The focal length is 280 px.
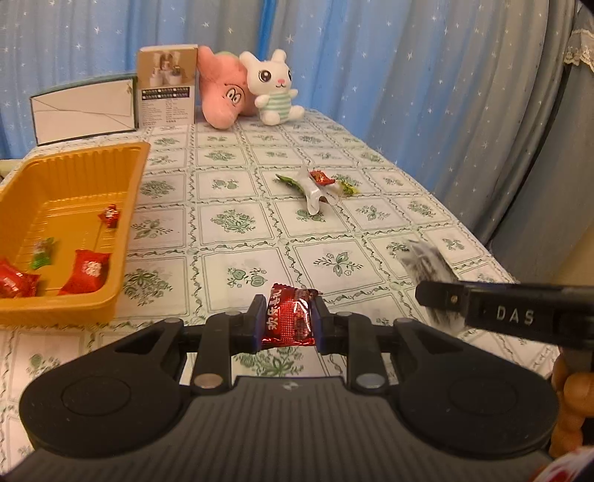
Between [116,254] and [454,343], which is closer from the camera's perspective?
[454,343]

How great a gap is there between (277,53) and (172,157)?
382mm

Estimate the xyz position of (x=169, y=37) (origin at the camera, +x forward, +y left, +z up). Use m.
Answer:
(0.646, 0.379, 0.619)

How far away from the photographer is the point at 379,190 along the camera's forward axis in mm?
452

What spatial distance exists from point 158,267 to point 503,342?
1.292 ft

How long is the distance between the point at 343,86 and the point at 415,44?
1.003 ft

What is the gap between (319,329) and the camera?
0.336 feet

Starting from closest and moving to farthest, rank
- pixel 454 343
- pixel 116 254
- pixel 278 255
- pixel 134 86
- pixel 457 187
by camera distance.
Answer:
pixel 454 343
pixel 116 254
pixel 278 255
pixel 134 86
pixel 457 187

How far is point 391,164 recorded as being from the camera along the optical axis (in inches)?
21.40

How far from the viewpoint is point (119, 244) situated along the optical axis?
0.186m

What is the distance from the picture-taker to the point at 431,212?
42.6cm

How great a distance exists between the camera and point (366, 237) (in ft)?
1.141

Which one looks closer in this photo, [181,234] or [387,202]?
[181,234]

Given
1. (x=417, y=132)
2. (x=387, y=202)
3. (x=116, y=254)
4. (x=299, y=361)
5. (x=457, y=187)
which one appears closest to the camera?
(x=116, y=254)

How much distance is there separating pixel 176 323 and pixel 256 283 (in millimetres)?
177

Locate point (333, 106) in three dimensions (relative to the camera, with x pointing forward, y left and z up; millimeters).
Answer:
(873, -150, 438)

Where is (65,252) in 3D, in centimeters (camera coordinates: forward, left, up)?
(24.3, 25.9, -2.1)

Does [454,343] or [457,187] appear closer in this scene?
[454,343]

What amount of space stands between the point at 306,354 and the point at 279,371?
0.090 ft

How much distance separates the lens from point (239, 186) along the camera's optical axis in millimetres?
393

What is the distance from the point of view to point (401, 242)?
1.149 ft

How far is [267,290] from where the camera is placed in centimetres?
26.1

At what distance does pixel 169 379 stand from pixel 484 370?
8.2cm
